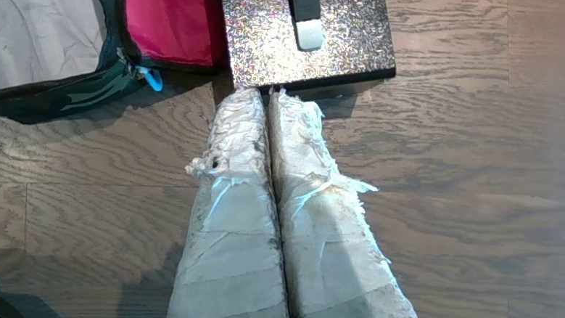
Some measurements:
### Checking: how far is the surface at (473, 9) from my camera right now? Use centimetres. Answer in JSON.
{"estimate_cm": 60.0}

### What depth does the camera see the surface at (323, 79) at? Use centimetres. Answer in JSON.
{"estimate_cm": 44.7}

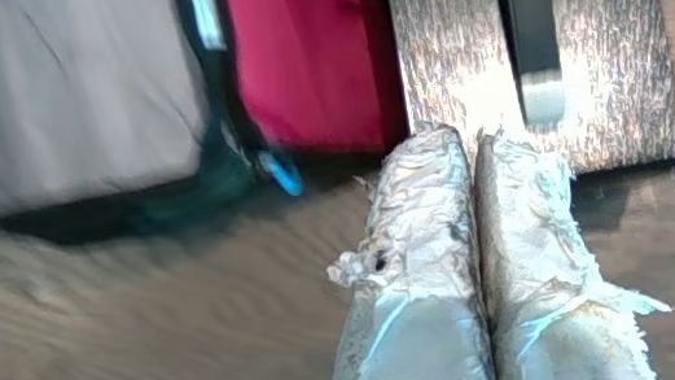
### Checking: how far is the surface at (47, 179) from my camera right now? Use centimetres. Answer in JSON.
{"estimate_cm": 62.3}

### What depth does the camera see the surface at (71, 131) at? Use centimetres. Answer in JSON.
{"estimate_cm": 63.2}

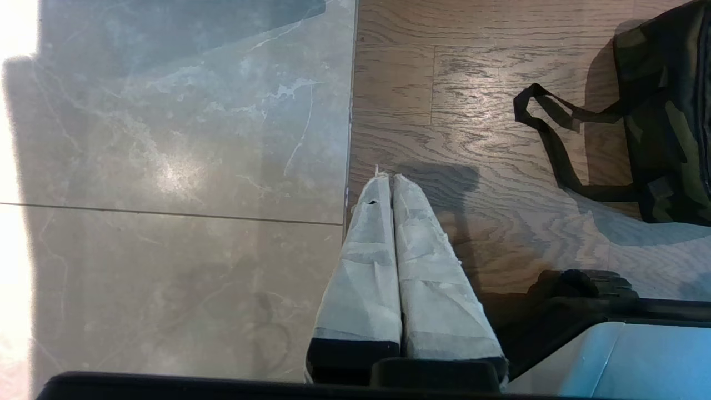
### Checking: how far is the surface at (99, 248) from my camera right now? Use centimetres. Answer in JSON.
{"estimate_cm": 57.2}

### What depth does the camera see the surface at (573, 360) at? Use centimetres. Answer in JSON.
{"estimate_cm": 31.1}

